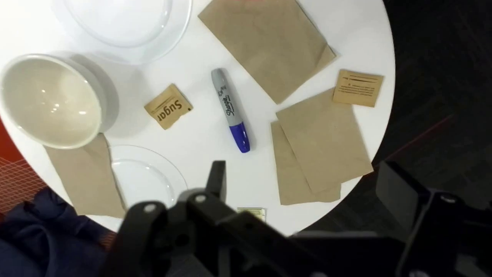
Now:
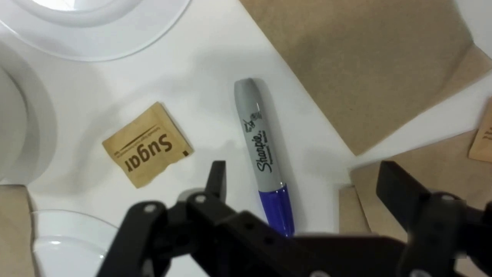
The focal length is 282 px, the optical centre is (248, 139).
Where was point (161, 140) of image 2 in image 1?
[176, 103]
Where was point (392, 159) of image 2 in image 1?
[296, 105]
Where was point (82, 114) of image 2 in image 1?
[132, 92]
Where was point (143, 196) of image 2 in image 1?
[168, 133]
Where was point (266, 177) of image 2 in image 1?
[231, 118]
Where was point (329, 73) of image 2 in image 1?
[258, 63]
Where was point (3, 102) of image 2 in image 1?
[99, 90]
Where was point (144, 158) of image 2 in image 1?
[167, 113]
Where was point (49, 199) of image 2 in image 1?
[117, 139]
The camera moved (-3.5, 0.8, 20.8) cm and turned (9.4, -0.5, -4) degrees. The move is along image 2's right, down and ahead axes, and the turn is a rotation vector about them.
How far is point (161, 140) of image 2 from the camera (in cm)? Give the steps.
Match in image 1: (176, 103)
Lens distortion: small
Corrected for the turn = (176, 103) rotated by (-9.4, 0.5, 4) degrees = (180, 145)
Parallax in x = 180 - 161 = 19 px
Pixels from centre = 180 - 248 = -68 px
Depth = (focal length * move right - pixels from centre * move ahead) / parallax = (282 * (-3.5) - (-68) * 20.8) / 19 = (-987 - (-1414.4)) / 19 = 427.4 / 19 = 22.5 cm
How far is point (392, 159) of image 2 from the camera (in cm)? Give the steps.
Match in image 1: (296, 105)
Lens distortion: small
Corrected for the turn = (296, 105) rotated by (-9.4, 0.5, 4) degrees = (299, 155)
Parallax in x = 299 - 392 = -93 px
Pixels from centre = 299 - 248 = 51 px
Depth = (focal length * move right - pixels from centre * move ahead) / parallax = (282 * (-3.5) - 51 * 20.8) / (-93) = (-987 - 1060.8) / (-93) = -2047.8 / (-93) = 22.0 cm
